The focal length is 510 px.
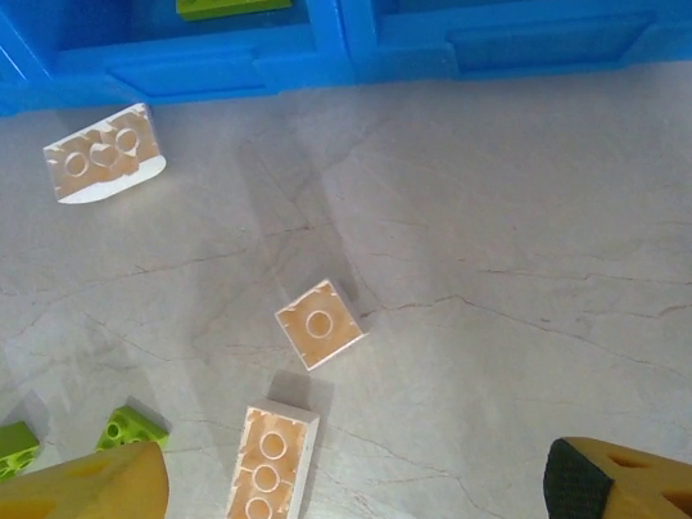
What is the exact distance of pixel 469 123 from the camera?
0.817 ft

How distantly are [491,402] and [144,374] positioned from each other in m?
0.18

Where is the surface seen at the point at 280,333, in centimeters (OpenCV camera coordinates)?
(-3.4, 3.8, 26.1)

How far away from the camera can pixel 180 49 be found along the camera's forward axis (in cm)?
22.3

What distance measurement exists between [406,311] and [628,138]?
0.13 m

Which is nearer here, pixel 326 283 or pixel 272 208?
pixel 326 283

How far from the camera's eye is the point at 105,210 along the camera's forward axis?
0.29 metres

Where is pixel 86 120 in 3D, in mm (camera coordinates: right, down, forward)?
(-152, -82, 298)

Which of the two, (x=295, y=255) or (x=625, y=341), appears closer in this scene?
(x=625, y=341)

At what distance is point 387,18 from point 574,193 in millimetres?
116

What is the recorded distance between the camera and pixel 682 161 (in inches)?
8.92

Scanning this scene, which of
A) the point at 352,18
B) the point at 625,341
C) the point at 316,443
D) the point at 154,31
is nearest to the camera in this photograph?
the point at 352,18

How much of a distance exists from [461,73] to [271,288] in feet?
0.45

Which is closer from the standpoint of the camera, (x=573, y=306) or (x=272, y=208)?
(x=573, y=306)

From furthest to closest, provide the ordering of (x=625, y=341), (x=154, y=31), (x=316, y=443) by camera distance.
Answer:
1. (x=154, y=31)
2. (x=316, y=443)
3. (x=625, y=341)

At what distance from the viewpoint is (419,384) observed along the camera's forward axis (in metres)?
0.24

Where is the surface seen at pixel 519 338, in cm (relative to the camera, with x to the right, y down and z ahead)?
(8.2, 3.7, 23.5)

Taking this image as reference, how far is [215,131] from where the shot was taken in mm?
279

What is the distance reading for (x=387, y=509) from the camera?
24.2cm

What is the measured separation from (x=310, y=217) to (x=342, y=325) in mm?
63

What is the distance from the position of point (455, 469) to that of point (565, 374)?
0.225 ft

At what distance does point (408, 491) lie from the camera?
0.788 ft

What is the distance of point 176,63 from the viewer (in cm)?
22.6
